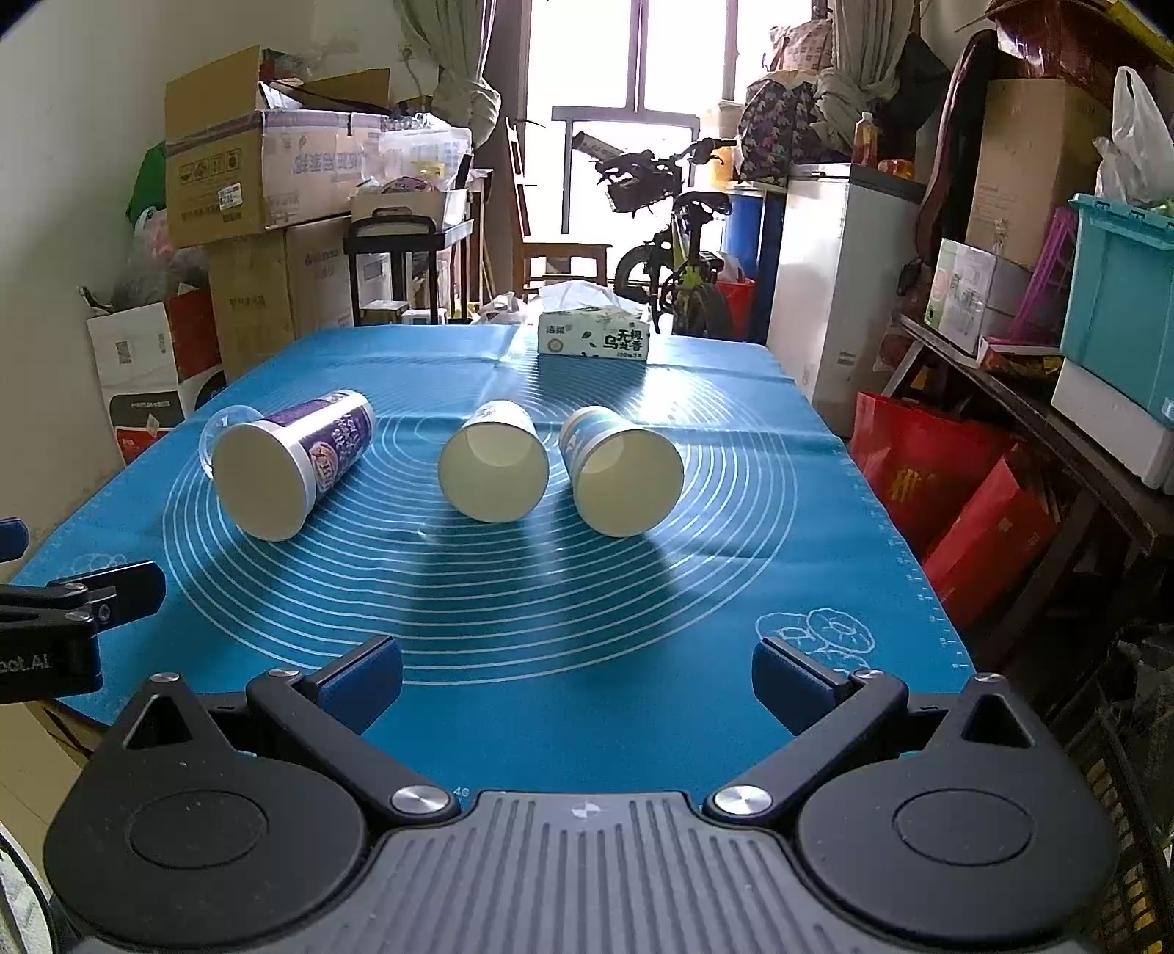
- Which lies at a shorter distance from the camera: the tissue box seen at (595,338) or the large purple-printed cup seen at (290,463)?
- the large purple-printed cup
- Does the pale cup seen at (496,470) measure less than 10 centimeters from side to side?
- yes
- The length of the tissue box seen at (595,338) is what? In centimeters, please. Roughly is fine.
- 13 centimeters
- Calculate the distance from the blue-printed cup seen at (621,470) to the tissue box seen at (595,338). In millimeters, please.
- 351 millimeters
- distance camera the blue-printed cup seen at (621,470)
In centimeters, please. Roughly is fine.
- 32 centimeters
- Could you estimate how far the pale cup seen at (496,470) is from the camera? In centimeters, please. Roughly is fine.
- 33 centimeters
